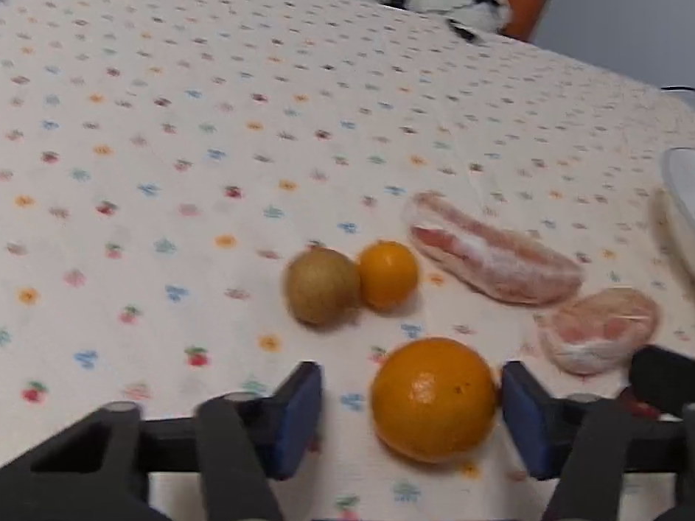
Operator: Treating the picture as a map oriented with north at the top, which is further south: the brown fruit at pixel (323, 285) or the large orange at pixel (433, 395)?
Robot: The large orange
Operator: If you walked around to the far side and faced the camera, would the brown fruit at pixel (323, 285) be on your right or left relative to the large orange at pixel (433, 395)?
Robot: Right
Operator: Starting a slow downward pan at the top of the picture, which would a viewer see before the other: the brown fruit at pixel (323, 285) or the large orange at pixel (433, 395)?
Robot: The brown fruit
Operator: If a finger tracing straight across the picture must touch the brown fruit at pixel (323, 285) before the large orange at pixel (433, 395), does it start from the left or right?
Robot: Left
